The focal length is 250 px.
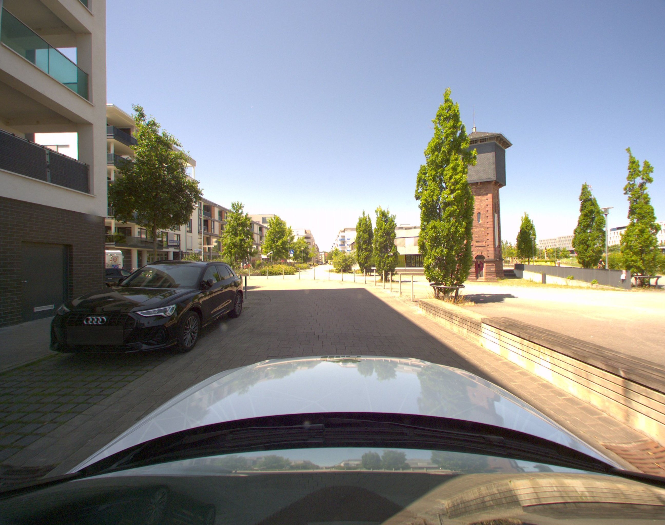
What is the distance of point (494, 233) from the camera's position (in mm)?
30521

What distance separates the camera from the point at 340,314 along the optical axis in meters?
7.08

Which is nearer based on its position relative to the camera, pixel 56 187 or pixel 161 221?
pixel 56 187

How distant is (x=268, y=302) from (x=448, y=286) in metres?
6.68

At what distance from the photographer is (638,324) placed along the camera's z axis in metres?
6.18

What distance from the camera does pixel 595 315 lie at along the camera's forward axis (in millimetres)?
7237

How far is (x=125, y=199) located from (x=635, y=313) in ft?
65.9

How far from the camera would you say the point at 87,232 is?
7779mm

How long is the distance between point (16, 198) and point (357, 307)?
9.08 metres

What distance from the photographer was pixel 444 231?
8.27 metres

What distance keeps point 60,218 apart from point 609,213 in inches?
1046

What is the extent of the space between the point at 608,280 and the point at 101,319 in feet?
67.5

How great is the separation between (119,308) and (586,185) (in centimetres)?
2686

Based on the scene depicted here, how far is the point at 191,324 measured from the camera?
4493mm

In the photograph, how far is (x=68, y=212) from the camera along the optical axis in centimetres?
715

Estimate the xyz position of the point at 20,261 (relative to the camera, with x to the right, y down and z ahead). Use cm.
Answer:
(-764, 1, 600)

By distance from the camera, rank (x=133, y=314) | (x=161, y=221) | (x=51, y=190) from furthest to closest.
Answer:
(x=161, y=221), (x=51, y=190), (x=133, y=314)

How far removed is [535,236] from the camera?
3382 cm

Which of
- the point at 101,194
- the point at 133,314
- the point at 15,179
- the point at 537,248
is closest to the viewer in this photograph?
the point at 133,314

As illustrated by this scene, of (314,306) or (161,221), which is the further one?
(161,221)

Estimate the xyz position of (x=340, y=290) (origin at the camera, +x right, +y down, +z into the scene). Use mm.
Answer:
(170, 1531, 13154)

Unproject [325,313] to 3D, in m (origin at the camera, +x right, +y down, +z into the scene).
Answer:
(-0.32, 1.49, 7.20)
